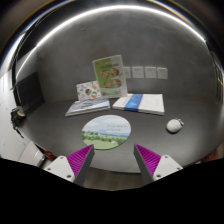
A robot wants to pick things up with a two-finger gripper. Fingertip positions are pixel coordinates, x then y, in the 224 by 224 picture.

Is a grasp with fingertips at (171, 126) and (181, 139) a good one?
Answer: No

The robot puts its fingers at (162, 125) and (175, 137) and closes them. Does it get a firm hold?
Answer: No

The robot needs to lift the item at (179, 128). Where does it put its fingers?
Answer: [[165, 123], [178, 133]]

